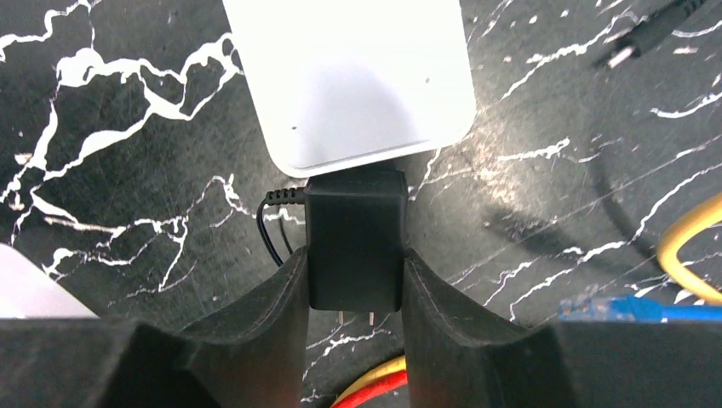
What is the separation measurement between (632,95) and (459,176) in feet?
0.223

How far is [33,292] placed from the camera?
17.5cm

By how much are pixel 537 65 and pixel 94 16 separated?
165mm

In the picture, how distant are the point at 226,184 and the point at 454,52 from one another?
103mm

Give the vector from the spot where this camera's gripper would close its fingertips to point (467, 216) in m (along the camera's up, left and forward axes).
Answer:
(0.014, -0.051, 0.002)

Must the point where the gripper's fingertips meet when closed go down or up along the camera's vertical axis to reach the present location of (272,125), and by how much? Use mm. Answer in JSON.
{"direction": "up", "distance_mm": 50}

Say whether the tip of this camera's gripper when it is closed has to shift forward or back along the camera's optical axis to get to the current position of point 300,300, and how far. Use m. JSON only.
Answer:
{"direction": "back", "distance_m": 0.045}

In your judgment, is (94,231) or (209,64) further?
(94,231)

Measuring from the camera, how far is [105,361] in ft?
0.105

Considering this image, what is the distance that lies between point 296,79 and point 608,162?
0.124m

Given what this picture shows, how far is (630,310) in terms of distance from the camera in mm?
114

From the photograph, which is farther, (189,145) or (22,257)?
(22,257)

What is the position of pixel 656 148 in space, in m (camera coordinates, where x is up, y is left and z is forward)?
(0.023, -0.112, 0.138)

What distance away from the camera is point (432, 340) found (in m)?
0.075

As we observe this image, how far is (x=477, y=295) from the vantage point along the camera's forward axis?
162mm

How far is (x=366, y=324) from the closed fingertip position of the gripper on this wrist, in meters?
0.043

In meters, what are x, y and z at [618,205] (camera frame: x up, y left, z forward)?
(0.001, -0.103, 0.146)

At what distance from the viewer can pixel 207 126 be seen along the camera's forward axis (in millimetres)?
146

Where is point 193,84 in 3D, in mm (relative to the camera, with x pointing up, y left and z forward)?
(48, 65, 142)

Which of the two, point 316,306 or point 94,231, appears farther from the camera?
point 94,231

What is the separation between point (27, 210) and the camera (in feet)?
0.534

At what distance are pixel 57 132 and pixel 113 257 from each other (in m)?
0.058

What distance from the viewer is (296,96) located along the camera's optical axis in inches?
5.54

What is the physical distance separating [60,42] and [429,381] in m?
0.176

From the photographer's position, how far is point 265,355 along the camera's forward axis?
67 mm
